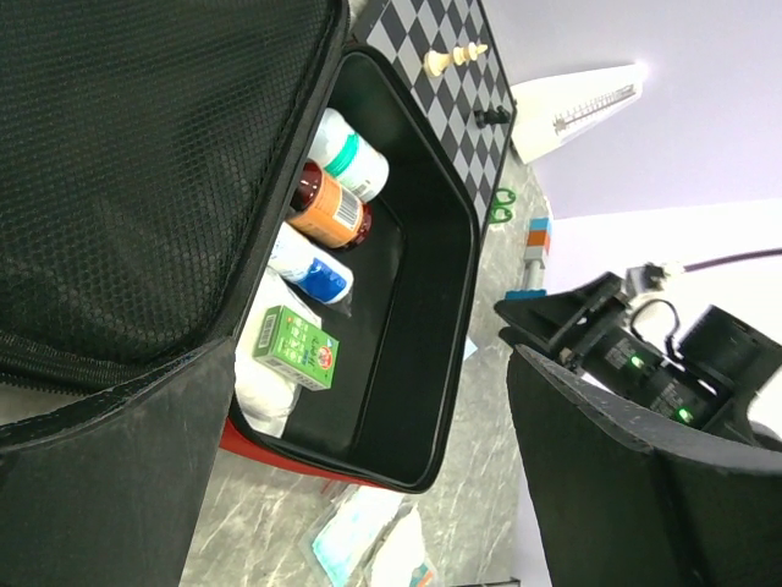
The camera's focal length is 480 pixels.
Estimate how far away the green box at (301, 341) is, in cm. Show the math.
Physical size ≈ 3.8 cm
Endpoints: (283, 375), (312, 324)
Size in the image = √((312 − 283)² + (375 − 324)²) = 59 px
Depth = focal length × physical size / size in the image = 480 × 3.8 / 59 = 30.9 cm
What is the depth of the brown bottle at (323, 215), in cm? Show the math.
Physical size ≈ 3.9 cm
Endpoints: (308, 235), (344, 190)
Size in the image = √((344 − 308)² + (235 − 190)²) = 58 px
Depth = focal length × physical size / size in the image = 480 × 3.9 / 58 = 32.3 cm
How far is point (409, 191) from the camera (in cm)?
42.4
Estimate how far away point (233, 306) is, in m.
0.195
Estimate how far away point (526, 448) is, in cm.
12.8
